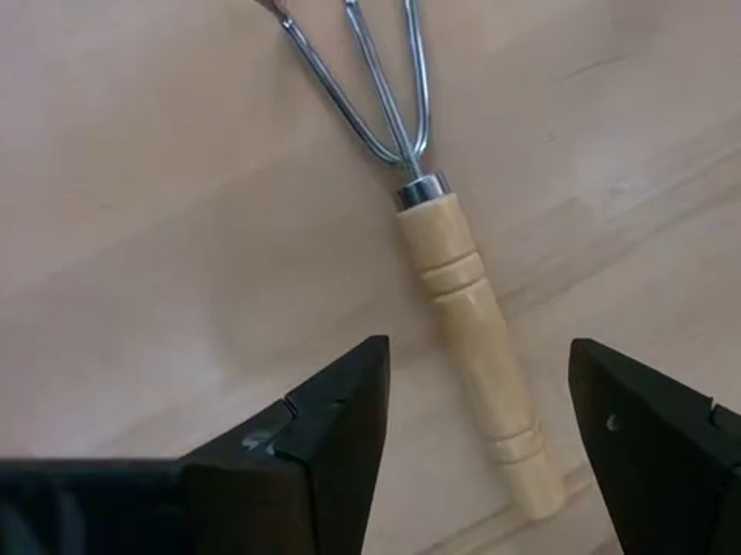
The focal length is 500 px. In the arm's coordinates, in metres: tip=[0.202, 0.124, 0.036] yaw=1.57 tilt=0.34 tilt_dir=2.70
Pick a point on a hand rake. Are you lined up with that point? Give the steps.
Hand rake: pixel (463, 339)
Where the gripper would land: (455, 344)
Error right in the image ≈ 0.002 m
Error up in the image ≈ 0.002 m
Image right, in the arm's axes = (cos(yaw), sin(yaw)) = (cos(1.57), sin(1.57)) = (0.001, 1.000)
Image up, in the arm's axes = (-sin(yaw), cos(yaw)) = (-1.000, 0.001)
Move = error right * image right + error up * image up = 0.002 * (0.001, 1.000) + 0.002 * (-1.000, 0.001) = (-0.002, 0.002) m
Target = tip + move = (0.202, 0.124) + (-0.002, 0.002) = (0.200, 0.126) m
Length of the move = sqrt((-0.002)^2 + 0.002^2) = 0.003 m
Lined up (within 0.02 m)? 0.003 < 0.02, so yes
